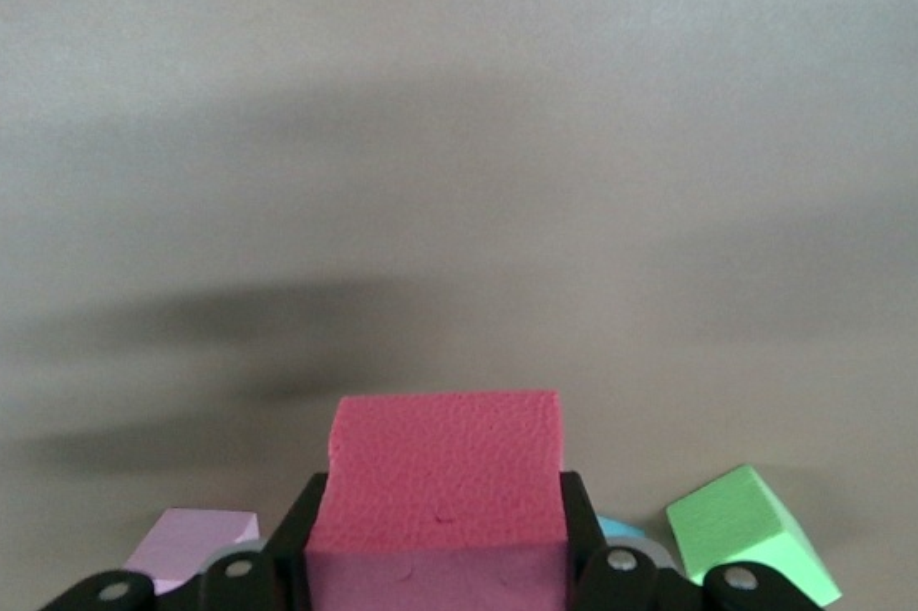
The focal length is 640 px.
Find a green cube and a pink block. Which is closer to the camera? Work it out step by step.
Green cube: pixel (734, 519), depth ≈ 36.4 cm
Pink block: pixel (439, 534), depth ≈ 12.7 cm
Compare the depths: 12.7 < 36.4
Closer to the camera: pink block
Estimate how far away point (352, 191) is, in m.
0.346
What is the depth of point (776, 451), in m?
0.389
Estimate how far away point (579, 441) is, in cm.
39.2
